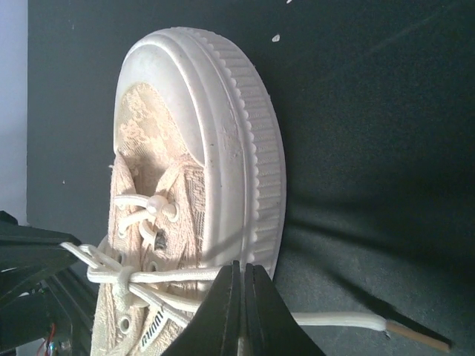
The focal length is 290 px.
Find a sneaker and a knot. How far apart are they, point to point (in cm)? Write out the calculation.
Sneaker: at (198, 183), depth ≈ 11.8 cm
Knot: at (122, 296), depth ≈ 13.2 cm
Offset in the image plane ≈ 6.3 cm
Depth offset = 13.2 − 11.8 = 1.4 cm
Straight-line distance = √(offset in the image plane² + depth offset²) = √(6.3² + 1.4²) = 6.5 cm
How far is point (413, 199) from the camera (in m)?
0.103
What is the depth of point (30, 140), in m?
0.546
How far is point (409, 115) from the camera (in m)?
0.103
